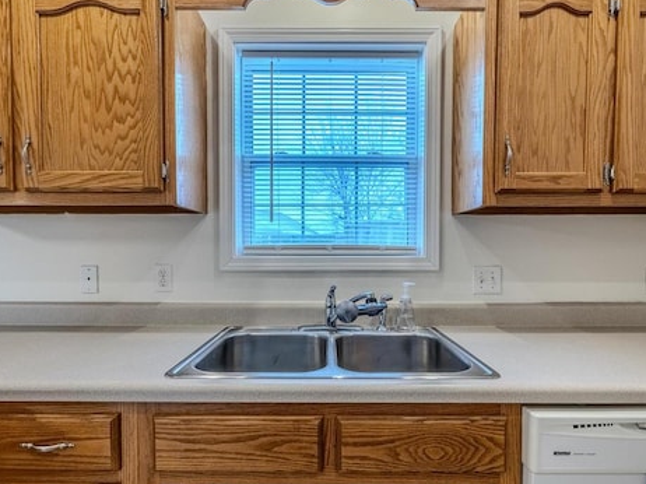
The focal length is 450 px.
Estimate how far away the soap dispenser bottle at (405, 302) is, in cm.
171.8
